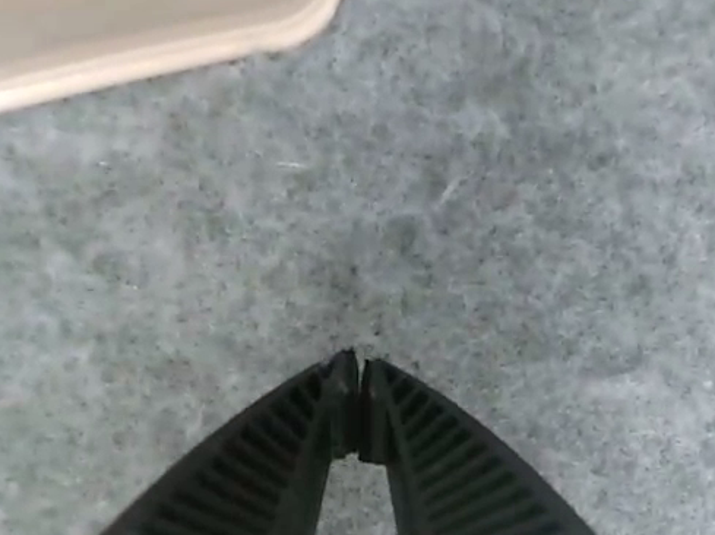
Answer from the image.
Camera-to-spot at pixel (442, 453) range? It's roughly 10.1 cm from the lens.
distance from camera to the spot at pixel (133, 322)? The spot at pixel (133, 322) sits about 13.7 cm away.
how far is the spot at pixel (86, 240) from the spot at pixel (73, 478) in real life My estimate is 4.8 cm.
Are the camera and the spot at pixel (73, 478) separated by more than 30 cm? (Y/N) N
If you stretched a string from the spot at pixel (502, 47) straight to the spot at pixel (509, 399), how long would it be? roughly 7.6 cm
Measure the spot at pixel (133, 322) to the spot at pixel (88, 496), straight line. Roughly 3.6 cm.
